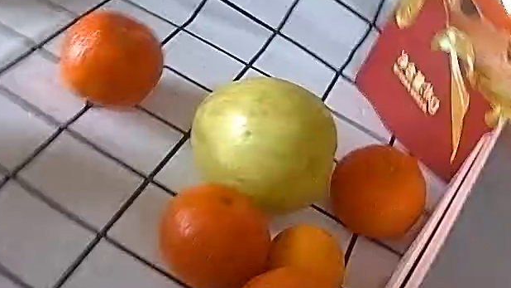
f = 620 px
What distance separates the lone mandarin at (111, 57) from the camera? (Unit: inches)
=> Estimated at 10.6 inches.
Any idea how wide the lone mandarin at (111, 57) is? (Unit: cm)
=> Somewhere near 5.0 centimetres.
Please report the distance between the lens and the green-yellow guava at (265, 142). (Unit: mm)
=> The camera is 242 millimetres from the green-yellow guava at (265, 142).
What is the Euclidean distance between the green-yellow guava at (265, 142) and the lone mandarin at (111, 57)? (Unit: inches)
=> Close to 3.3 inches.
